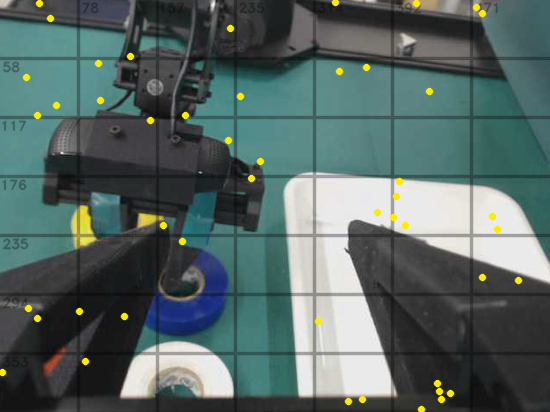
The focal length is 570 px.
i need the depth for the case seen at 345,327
0.435 m
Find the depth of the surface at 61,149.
0.303 m
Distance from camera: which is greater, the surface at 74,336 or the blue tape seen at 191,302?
the blue tape seen at 191,302
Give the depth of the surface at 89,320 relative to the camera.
0.103 m
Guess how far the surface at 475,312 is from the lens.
0.085 m
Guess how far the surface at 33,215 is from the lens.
0.473 m
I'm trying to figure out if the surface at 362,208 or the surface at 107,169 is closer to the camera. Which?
the surface at 107,169
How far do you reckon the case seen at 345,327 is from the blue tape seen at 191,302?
0.120 m
